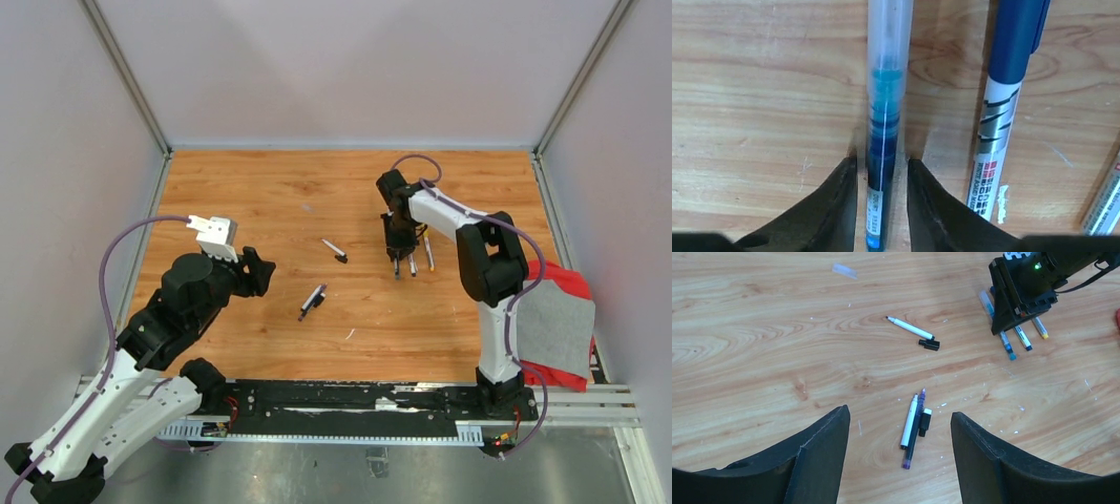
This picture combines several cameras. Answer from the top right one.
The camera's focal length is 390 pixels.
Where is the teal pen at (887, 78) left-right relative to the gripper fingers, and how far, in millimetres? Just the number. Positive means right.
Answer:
7
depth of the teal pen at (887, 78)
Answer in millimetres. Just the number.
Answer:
112
